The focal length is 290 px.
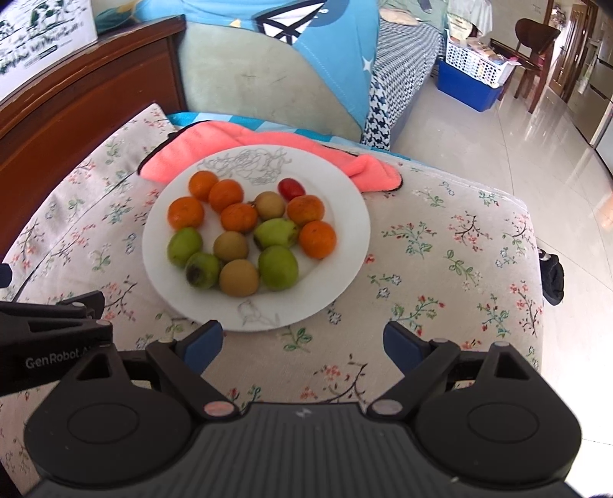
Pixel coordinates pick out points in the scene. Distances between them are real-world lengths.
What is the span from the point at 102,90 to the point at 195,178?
0.23 m

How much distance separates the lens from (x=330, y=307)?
0.22 metres

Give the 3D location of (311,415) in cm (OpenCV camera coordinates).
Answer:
(0.2, 3.4, 5.4)

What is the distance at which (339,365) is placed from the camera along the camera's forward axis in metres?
0.19

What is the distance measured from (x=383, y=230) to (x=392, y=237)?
1.1cm

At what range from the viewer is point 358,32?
25.9 cm

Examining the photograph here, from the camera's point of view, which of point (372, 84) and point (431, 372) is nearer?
point (431, 372)

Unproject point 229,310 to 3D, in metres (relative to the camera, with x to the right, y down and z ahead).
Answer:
(-0.054, 0.038, 0.203)

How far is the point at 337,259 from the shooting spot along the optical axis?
22.8cm

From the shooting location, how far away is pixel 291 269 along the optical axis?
0.21m

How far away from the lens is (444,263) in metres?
0.25

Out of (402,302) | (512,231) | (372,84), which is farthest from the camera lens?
(372,84)

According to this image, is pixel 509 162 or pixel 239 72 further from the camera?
pixel 509 162

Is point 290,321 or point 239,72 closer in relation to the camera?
point 290,321

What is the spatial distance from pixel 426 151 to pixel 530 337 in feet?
3.00

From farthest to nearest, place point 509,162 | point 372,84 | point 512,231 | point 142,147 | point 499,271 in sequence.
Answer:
point 509,162, point 372,84, point 142,147, point 512,231, point 499,271

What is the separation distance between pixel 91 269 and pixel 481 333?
1.219 ft

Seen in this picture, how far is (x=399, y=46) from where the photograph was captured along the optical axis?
0.66 meters

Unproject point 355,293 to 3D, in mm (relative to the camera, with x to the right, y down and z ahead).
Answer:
(43, 29, 227)

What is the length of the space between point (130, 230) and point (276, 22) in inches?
12.18

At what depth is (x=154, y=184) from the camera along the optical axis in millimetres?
303

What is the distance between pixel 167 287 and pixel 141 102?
327 millimetres

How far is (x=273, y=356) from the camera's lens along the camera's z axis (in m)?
0.19
